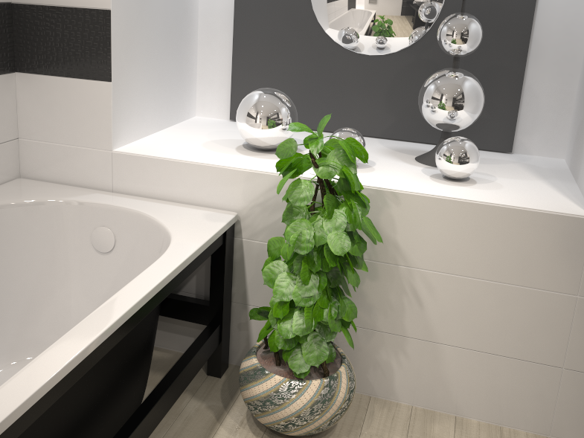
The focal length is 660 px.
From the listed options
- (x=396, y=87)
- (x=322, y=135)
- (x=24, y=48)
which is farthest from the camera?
(x=396, y=87)

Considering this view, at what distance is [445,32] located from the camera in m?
2.57

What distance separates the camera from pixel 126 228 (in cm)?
252

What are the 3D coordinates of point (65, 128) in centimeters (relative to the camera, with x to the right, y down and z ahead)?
(-93, -37, 265)

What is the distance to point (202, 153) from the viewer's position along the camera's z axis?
2.67 m

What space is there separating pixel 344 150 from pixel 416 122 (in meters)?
1.08

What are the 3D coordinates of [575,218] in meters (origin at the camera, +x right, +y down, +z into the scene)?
(0.93, 0.00, 2.23)

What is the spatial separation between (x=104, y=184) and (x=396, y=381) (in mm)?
1400

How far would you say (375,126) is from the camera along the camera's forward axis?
314cm

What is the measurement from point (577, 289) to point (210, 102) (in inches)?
75.8

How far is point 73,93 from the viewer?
8.51 feet

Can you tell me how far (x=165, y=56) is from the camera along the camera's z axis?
2.95m

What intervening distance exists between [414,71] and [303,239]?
129cm

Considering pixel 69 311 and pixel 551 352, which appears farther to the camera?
pixel 69 311

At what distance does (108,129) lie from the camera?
260 centimetres

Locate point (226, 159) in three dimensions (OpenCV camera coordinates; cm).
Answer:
(-26, -24, 261)

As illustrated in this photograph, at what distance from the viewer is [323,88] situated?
10.3 feet

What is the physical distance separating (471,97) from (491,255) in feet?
2.14

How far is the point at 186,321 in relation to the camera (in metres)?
2.78

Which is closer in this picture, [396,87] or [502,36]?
[502,36]

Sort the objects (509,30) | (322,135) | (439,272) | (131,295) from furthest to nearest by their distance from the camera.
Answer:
(509,30) → (439,272) → (322,135) → (131,295)

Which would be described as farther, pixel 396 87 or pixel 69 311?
pixel 396 87

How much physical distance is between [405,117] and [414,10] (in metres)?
0.49
